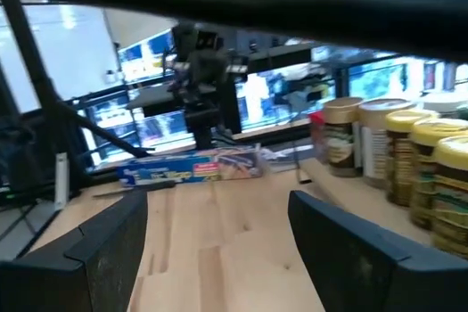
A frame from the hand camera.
Which side would I find the yellow-lidded jar @ (399,119) on relative to my fingers, left or right?
A. left B. right
=> B
What is the projected distance from the fingertips to the yellow lid @ (431,129) along the approach direction?
A. 16.5 centimetres B. 34.4 centimetres C. 150.1 centimetres D. 71.9 centimetres
=> A
how far in front of the tool tip is the yellow-lidded jar @ (399,119), along the approach
A. 21.4 centimetres B. 42.7 centimetres C. 85.0 centimetres
=> A
From the wrist camera, does the yellow lid @ (431,129) show up left or right of the gripper?
A. left B. right
=> B
